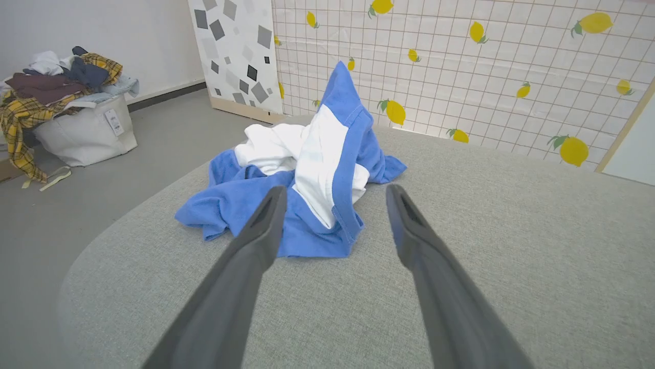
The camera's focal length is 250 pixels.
What's the depth to pixel x=105, y=133?
Answer:
1028 millimeters
Compare the depth of pixel x=264, y=15 and pixel x=285, y=315; which is closer to the camera?
Answer:
Pixel x=285, y=315
Based on this photo, what's the distance between pixel x=114, y=121 and pixel x=588, y=242?
Answer:
1470 millimeters
Depth-wise, pixel x=588, y=242 or pixel x=114, y=121: which comes first?
Answer:
Pixel x=588, y=242
Estimate the camera's range to pixel x=327, y=259.
Answer:
248 millimeters
Find the depth of pixel x=92, y=334.
Answer:
222 millimeters
